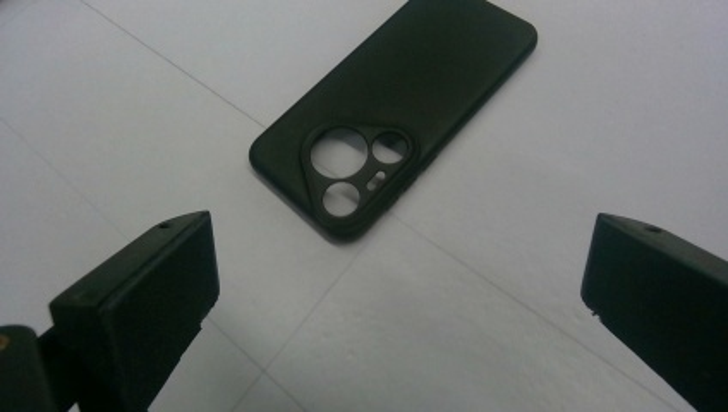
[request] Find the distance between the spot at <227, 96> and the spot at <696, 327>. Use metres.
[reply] Somewhere around 0.226 metres.
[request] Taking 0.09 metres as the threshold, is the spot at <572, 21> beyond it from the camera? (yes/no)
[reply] yes
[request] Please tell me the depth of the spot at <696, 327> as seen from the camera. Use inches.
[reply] That's 2.6 inches.
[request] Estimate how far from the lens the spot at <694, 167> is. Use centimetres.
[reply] I'd estimate 18.1 centimetres.
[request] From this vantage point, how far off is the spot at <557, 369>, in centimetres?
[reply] Estimated at 15.5 centimetres.
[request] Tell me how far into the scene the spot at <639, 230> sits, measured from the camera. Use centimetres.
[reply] The spot at <639, 230> sits about 8.0 centimetres away.
